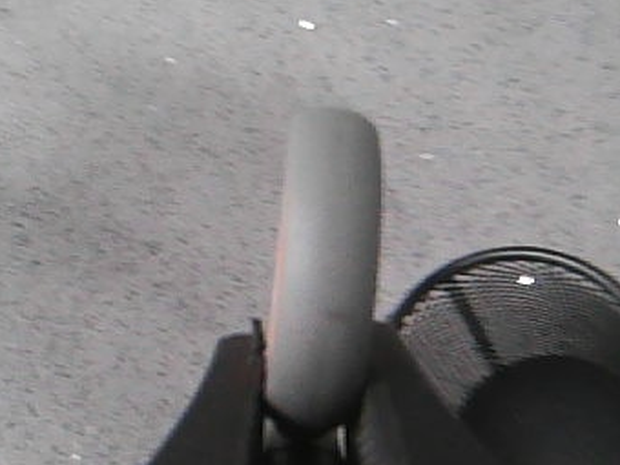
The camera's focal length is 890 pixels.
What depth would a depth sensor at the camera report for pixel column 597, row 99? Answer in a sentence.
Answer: The photo places pixel column 597, row 99 at a depth of 41.9 centimeters.
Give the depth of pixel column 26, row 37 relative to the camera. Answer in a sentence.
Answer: Pixel column 26, row 37 appears at a camera distance of 60.0 centimeters.
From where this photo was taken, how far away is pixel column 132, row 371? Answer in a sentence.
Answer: The camera sees pixel column 132, row 371 at a depth of 44.0 centimeters.
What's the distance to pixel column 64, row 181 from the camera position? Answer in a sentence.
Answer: From the viewpoint of this photo, pixel column 64, row 181 is 51.9 centimeters away.
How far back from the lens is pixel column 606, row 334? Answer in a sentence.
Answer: The camera sees pixel column 606, row 334 at a depth of 32.1 centimeters.
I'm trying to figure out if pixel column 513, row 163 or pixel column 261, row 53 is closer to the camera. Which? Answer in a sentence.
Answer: From the camera's viewpoint, the closer of pixel column 513, row 163 and pixel column 261, row 53 is pixel column 513, row 163.
